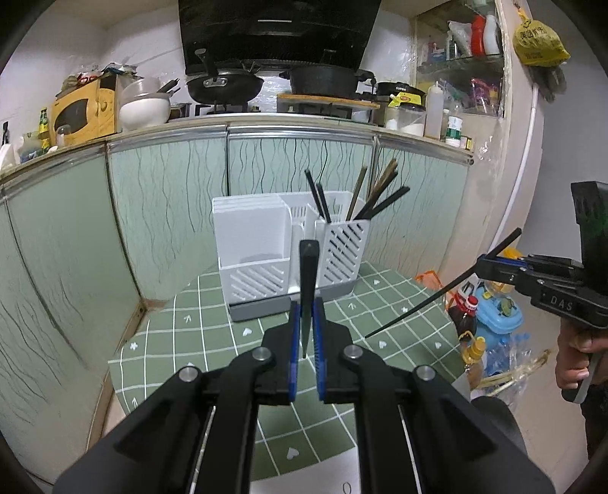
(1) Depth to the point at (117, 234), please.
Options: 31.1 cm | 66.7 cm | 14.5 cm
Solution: 66.7 cm
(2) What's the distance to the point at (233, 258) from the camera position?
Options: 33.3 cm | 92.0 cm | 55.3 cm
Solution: 33.3 cm
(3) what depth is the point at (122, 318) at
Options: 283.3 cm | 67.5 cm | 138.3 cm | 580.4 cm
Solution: 67.5 cm
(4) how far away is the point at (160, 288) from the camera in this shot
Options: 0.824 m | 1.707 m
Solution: 0.824 m
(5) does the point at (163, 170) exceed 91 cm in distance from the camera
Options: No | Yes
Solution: No
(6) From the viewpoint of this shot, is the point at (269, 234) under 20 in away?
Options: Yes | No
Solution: Yes
